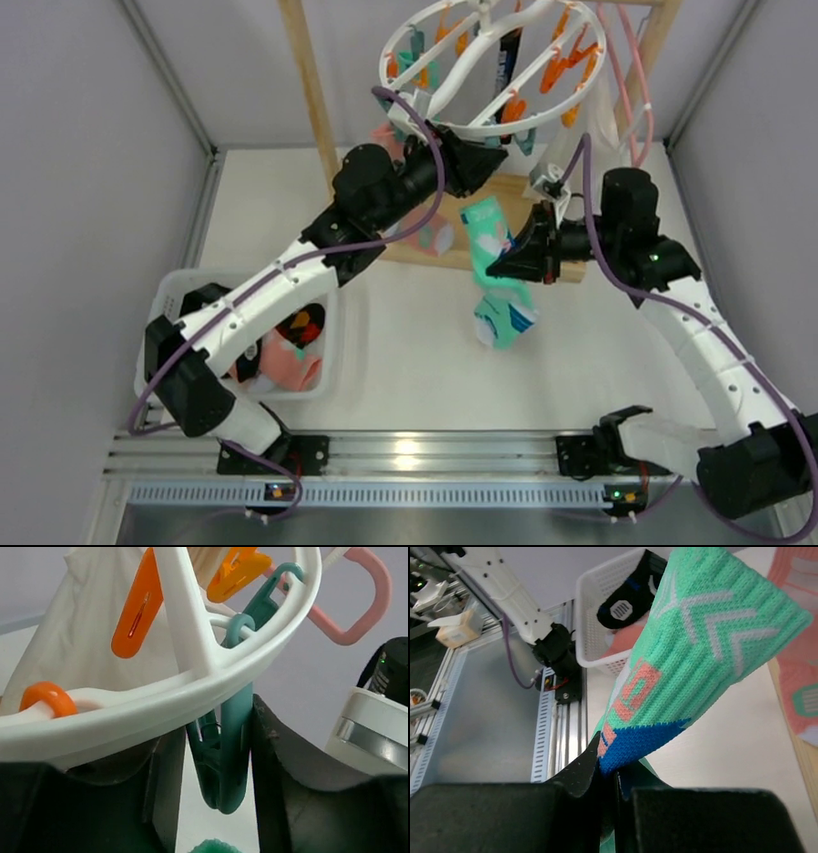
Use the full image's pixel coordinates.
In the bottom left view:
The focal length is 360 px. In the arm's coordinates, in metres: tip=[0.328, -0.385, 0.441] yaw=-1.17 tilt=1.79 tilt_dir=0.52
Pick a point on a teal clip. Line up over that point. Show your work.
Teal clip: pixel (230, 758)
Going straight down, the gripper lands at: (214, 703)
Offset right in the image ≈ 0.006 m
Offset up in the image ≈ -0.027 m
Image right, in the arm's axes = (cos(yaw), sin(yaw)) = (cos(-1.17), sin(-1.17)) = (0.390, -0.921)
Image up, in the arm's axes = (-sin(yaw), cos(yaw)) = (0.921, 0.390)
Move = offset right × image right + offset up × image up = 0.006 × (0.390, -0.921) + (-0.027) × (0.921, 0.390) = (-0.023, -0.016) m
New position = tip + move = (0.328, -0.385) + (-0.023, -0.016) = (0.305, -0.401) m
Distance to move = √((-0.023)² + (-0.016)²) = 0.028 m
Lined up to begin with (within 0.02 m)? 0.028 ≥ 0.02, so no
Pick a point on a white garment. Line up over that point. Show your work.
White garment: pixel (88, 621)
Going straight down, the gripper lands at: (214, 703)
Offset right in the image ≈ -0.087 m
Offset up in the image ≈ 0.261 m
Image right, in the arm's axes = (cos(yaw), sin(yaw)) = (cos(-1.17), sin(-1.17)) = (0.390, -0.921)
Image up, in the arm's axes = (-sin(yaw), cos(yaw)) = (0.921, 0.390)
Move = offset right × image right + offset up × image up = -0.087 × (0.390, -0.921) + 0.261 × (0.921, 0.390) = (0.206, 0.182) m
New position = tip + move = (0.328, -0.385) + (0.206, 0.182) = (0.534, -0.203) m
Distance to move = √(0.206² + 0.182²) = 0.275 m
Lined up to begin with (within 0.02 m)? 0.275 ≥ 0.02, so no
